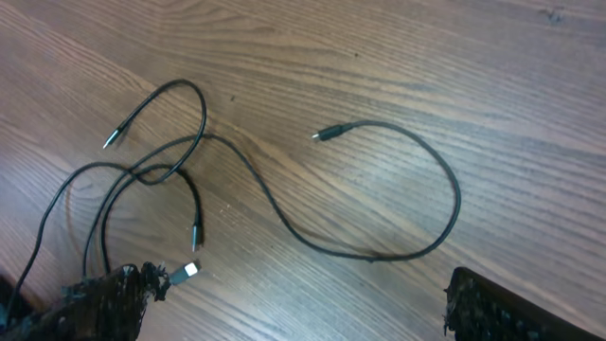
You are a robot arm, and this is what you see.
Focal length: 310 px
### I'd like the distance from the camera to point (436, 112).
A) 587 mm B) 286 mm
B

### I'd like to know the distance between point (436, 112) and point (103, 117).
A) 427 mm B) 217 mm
A

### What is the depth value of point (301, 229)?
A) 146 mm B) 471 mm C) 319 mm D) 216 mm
C

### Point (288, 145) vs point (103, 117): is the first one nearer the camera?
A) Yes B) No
A

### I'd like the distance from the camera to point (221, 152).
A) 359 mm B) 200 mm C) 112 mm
A

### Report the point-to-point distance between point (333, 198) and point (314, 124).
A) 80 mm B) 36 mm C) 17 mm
A

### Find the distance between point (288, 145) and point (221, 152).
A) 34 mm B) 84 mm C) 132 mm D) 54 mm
B

